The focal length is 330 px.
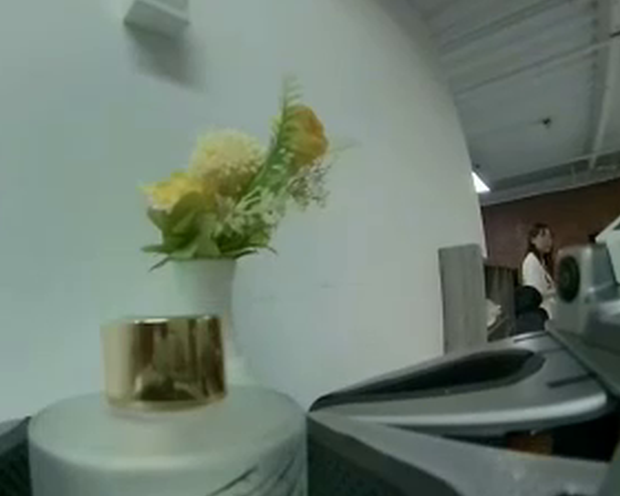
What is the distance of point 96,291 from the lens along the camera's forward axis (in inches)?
10.44

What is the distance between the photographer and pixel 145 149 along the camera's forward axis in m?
0.336

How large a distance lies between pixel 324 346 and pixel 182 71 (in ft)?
1.504

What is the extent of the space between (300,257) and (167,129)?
27.1 centimetres

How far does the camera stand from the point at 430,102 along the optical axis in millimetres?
1432

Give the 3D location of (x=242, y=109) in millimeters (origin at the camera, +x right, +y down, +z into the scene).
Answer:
(-90, -208, 481)

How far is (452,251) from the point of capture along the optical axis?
3.614 ft

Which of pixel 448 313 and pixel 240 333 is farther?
pixel 448 313

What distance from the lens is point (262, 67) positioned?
0.545 meters

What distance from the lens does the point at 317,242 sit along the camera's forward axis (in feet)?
1.867

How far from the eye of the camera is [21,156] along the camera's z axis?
0.223m

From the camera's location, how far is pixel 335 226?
2.041 ft

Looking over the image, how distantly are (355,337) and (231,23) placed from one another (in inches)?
23.08

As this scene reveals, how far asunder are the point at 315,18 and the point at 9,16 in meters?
0.702

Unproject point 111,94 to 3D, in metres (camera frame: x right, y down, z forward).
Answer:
(-0.208, -0.181, 0.312)

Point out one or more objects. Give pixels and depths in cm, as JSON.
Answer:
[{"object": "short gold cap", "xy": [162, 357], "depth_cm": 6.6}]

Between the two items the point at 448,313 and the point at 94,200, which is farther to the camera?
the point at 448,313

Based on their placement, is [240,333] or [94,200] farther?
[240,333]
